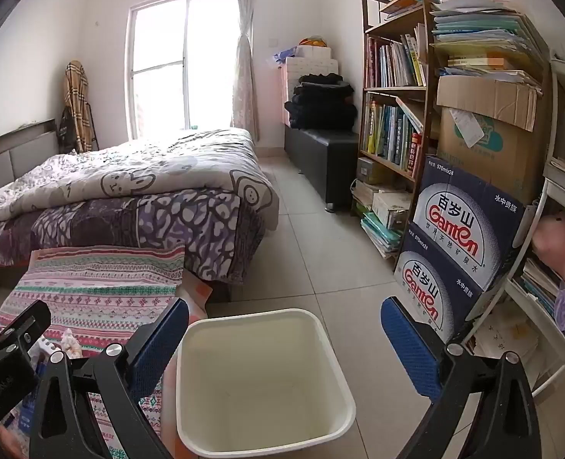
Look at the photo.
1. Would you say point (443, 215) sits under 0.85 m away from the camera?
Yes.
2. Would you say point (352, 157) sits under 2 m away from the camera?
Yes.
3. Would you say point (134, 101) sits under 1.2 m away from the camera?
No.
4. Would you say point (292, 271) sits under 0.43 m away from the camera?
No.
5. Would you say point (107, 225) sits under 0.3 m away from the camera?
No.
